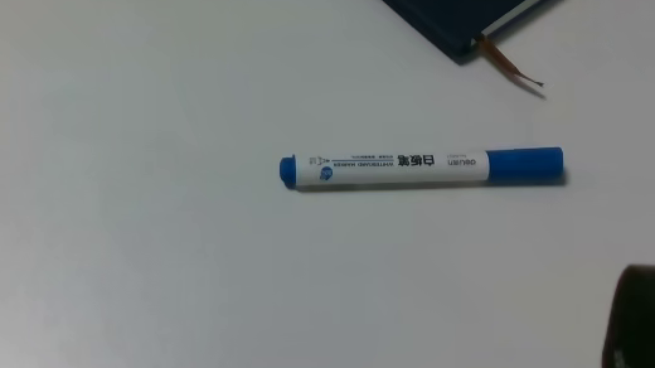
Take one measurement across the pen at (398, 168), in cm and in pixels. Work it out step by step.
Physical span ≈ 14.2 cm
Endpoints: (280, 172), (562, 164)
Span in the image = √((562 - 280)² + (172 - 164)²) = 282 px
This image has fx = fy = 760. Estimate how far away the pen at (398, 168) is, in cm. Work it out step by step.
Depth = focal length · physical span / span in the image = 760 · 14.2 / 282 = 38.3 cm
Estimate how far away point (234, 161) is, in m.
0.400
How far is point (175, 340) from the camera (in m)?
0.347
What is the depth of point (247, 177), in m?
0.394
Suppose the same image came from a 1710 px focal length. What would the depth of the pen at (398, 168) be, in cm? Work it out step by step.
Depth = focal length · physical span / span in the image = 1710 · 14.2 / 282 = 86.1 cm
